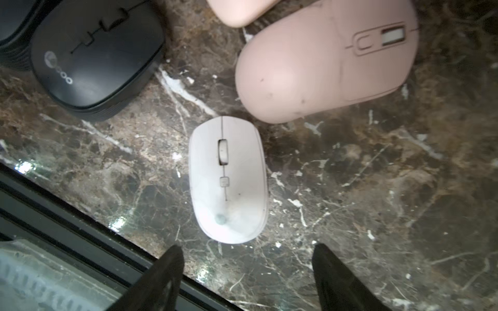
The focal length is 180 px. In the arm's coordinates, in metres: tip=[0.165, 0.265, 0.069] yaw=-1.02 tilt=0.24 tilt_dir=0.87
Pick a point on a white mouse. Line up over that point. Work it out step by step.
White mouse: pixel (228, 179)
Going straight down, the gripper lands at: (252, 217)
Gap right in the picture ≈ -0.018 m
Gap up in the picture ≈ 0.026 m
Picture right, in the arm's axes = (cos(yaw), sin(yaw)) = (cos(-1.02), sin(-1.02)) = (0.523, -0.852)
Picture up, in the arm's axes = (-sin(yaw), cos(yaw)) = (0.852, 0.523)
Move = gap right × picture right + gap up × picture up = -0.018 × (0.523, -0.852) + 0.026 × (0.852, 0.523) = (0.013, 0.029) m
Goal = tip + move = (0.165, 0.265) + (0.013, 0.029) = (0.178, 0.294) m
Distance to move = √(0.013² + 0.029²) = 0.032 m
Lined up before moving (within 0.02 m)? 0.032 ≥ 0.02, so no
